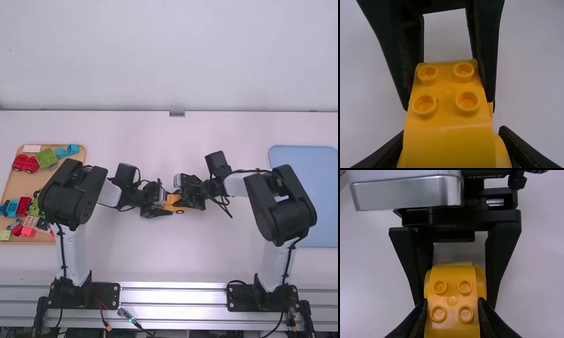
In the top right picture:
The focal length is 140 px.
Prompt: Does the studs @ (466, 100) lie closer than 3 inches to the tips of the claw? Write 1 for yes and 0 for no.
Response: 1

